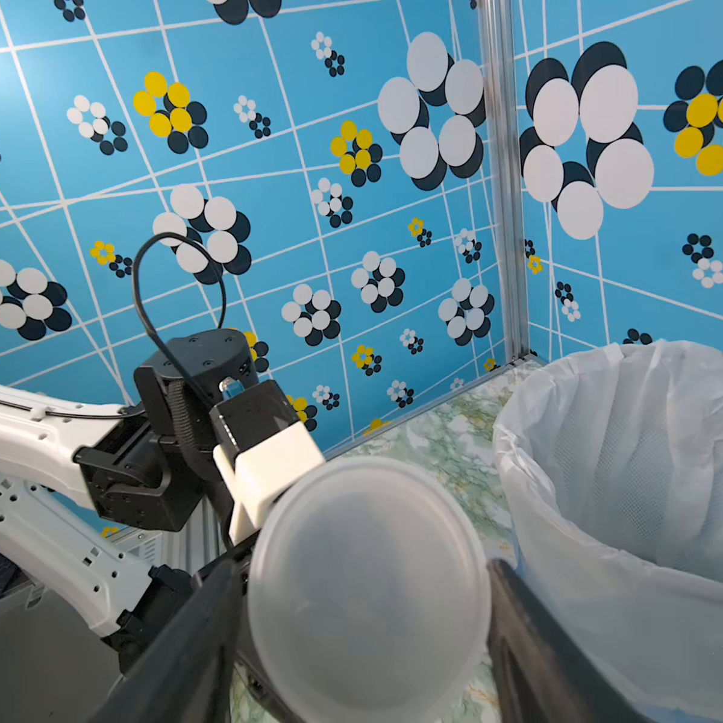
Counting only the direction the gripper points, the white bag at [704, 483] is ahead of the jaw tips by 23.0 cm.
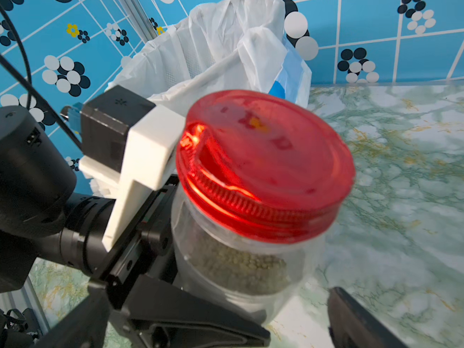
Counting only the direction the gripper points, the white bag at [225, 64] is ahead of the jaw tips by 16.8 cm.
